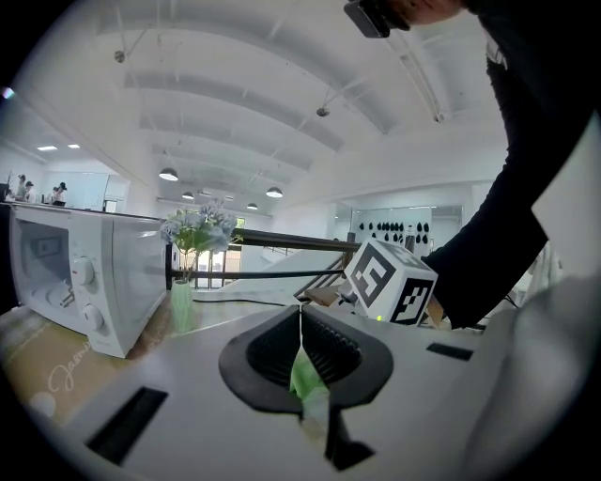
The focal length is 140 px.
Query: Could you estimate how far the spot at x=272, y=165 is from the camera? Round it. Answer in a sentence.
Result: The spot at x=272, y=165 sits 4.2 metres from the camera.
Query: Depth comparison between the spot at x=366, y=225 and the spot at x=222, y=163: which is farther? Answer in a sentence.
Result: Of the spot at x=366, y=225 and the spot at x=222, y=163, the more distant from the viewpoint is the spot at x=366, y=225.
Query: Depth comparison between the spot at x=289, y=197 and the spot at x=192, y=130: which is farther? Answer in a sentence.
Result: Depth comparison of the spot at x=289, y=197 and the spot at x=192, y=130: the farther is the spot at x=289, y=197.
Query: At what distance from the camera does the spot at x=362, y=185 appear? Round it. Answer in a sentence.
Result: From the viewpoint of this photo, the spot at x=362, y=185 is 2.9 metres away.
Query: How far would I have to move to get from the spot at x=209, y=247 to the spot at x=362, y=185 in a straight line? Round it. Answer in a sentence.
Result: The distance from the spot at x=209, y=247 to the spot at x=362, y=185 is 3.3 metres.
